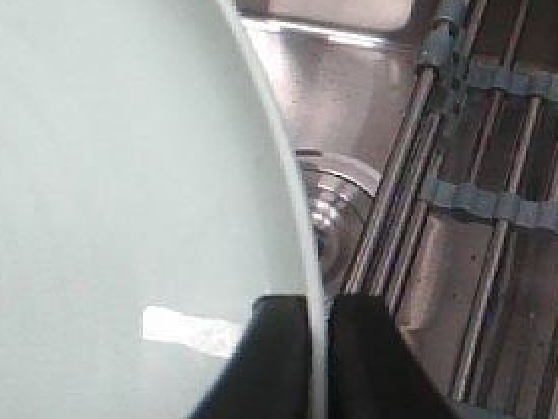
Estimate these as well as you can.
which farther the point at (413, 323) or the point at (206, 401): point at (413, 323)
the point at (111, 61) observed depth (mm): 161
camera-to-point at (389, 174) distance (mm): 360
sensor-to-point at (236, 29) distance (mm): 141
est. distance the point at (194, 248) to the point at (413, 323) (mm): 330
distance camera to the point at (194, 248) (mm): 156
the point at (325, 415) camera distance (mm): 108
